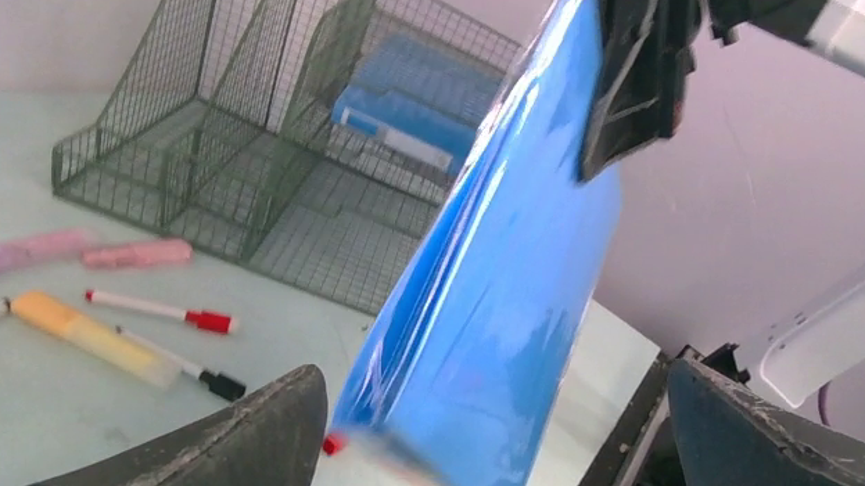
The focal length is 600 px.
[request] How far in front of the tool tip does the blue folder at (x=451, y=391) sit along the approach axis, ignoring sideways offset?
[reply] 2.8 cm
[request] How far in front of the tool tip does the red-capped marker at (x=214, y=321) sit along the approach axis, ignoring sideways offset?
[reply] 21.7 cm
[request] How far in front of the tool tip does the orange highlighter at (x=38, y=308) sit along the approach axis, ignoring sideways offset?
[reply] 18.0 cm
